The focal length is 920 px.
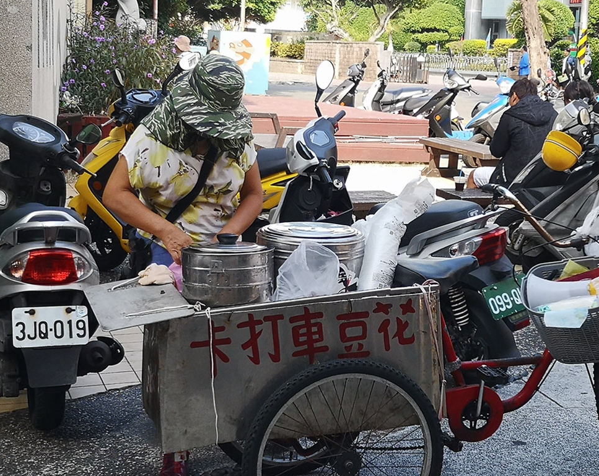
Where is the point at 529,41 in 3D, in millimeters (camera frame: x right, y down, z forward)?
(5852, -5015, 23301)

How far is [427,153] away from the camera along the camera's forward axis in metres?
13.0

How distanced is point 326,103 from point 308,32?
133 ft

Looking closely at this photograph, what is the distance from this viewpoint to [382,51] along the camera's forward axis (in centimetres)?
3694

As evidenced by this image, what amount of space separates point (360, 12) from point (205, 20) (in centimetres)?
982

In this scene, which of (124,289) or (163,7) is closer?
(124,289)

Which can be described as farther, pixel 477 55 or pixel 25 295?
pixel 477 55

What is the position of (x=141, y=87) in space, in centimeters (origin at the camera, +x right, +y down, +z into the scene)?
(-185, -176, 1083)

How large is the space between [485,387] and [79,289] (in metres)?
1.56

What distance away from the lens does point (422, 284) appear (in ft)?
10.6

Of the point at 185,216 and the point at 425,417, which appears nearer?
the point at 425,417

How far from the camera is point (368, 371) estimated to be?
2.90 m

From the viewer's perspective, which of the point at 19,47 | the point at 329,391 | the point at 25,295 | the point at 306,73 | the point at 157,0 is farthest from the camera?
the point at 306,73

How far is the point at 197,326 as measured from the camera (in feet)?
9.18

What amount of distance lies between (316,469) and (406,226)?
104 centimetres

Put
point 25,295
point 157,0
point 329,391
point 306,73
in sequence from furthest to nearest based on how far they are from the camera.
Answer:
point 306,73 → point 157,0 → point 25,295 → point 329,391

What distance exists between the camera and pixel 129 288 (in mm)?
3048

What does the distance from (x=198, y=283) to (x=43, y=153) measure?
171cm

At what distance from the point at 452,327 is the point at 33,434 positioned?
6.10 feet

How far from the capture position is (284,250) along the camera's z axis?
10.5 ft

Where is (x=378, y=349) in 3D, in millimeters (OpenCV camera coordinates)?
(258, 366, 2997)

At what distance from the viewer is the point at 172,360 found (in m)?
2.79

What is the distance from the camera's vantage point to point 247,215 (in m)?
3.76
